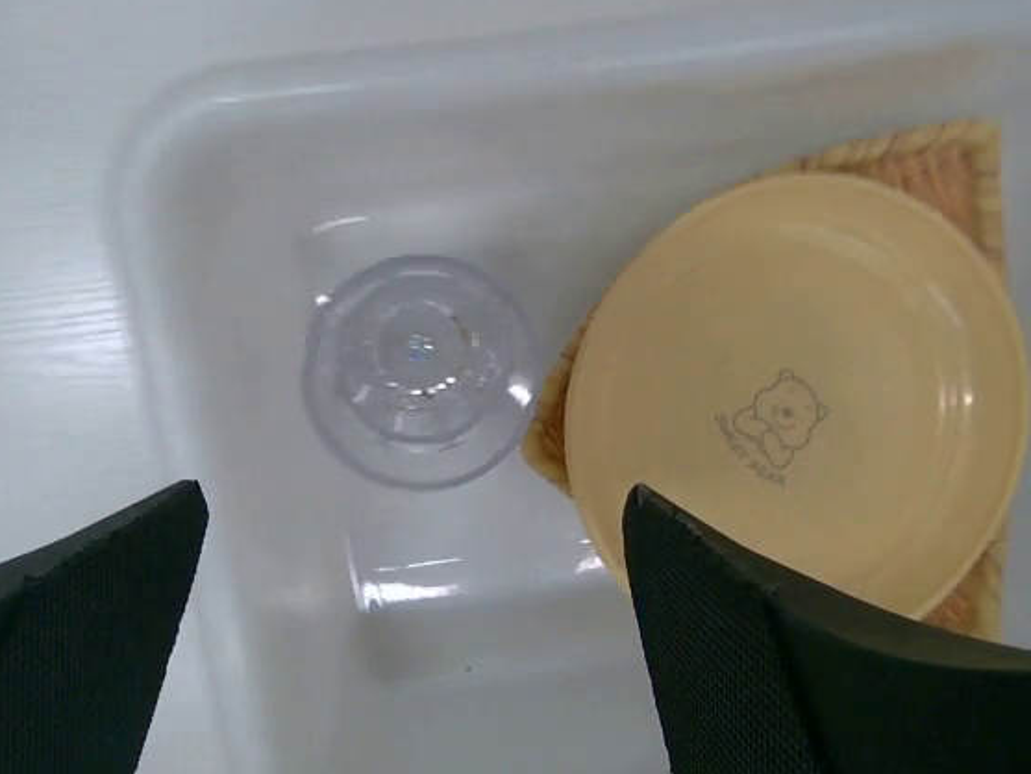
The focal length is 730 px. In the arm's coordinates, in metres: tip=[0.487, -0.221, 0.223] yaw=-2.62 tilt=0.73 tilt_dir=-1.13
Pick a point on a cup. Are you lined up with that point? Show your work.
Cup: pixel (417, 371)
Where the gripper would land if lowered vertically: (400, 379)
Offset right in the image ~ 0.008 m
Offset up in the image ~ 0.004 m
Image right, in the arm's axes = (cos(yaw), sin(yaw)) = (cos(-2.62), sin(-2.62)) = (-0.867, -0.498)
Image up, in the arm's axes = (-sin(yaw), cos(yaw)) = (0.498, -0.867)
Move = offset right * image right + offset up * image up = 0.008 * (-0.867, -0.498) + 0.004 * (0.498, -0.867) = (-0.005, -0.007) m
Target = tip + move = (0.487, -0.221) + (-0.005, -0.007) = (0.482, -0.228) m
Distance to move = sqrt((-0.005)**2 + (-0.007)**2) = 0.009 m
Lined up (within 0.02 m)? 0.009 < 0.02, so yes
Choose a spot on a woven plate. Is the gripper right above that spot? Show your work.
Woven plate: pixel (920, 152)
Where the gripper would land if lowered vertically: (400, 379)
Offset right in the image ~ 0.220 m
Offset up in the image ~ 0.101 m
Image right, in the arm's axes = (cos(yaw), sin(yaw)) = (cos(-2.62), sin(-2.62)) = (-0.867, -0.498)
Image up, in the arm's axes = (-sin(yaw), cos(yaw)) = (0.498, -0.867)
Move = offset right * image right + offset up * image up = 0.220 * (-0.867, -0.498) + 0.101 * (0.498, -0.867) = (-0.140, -0.197) m
Target = tip + move = (0.487, -0.221) + (-0.140, -0.197) = (0.347, -0.418) m
Distance to move = sqrt((-0.140)**2 + (-0.197)**2) = 0.242 m
Lined up (within 0.02 m)? 0.242 >= 0.02, so no
